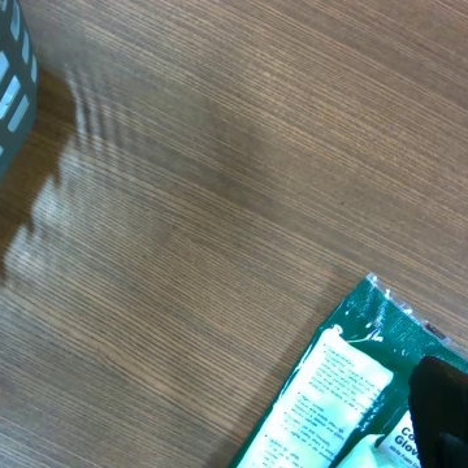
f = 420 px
Query: gripper pushed 79 mm where it points... still short of the green package at (336, 423)? Write 1 for yes and 0 for no.
Result: 1
Query: teleop check: sideways distance from claw to the green package at (336, 423)? No need to be exact.
Result: 93 mm to the right
Query: Looking through the wrist camera, do I go up or down to face the green package at (336, 423) head-on?
Result: down
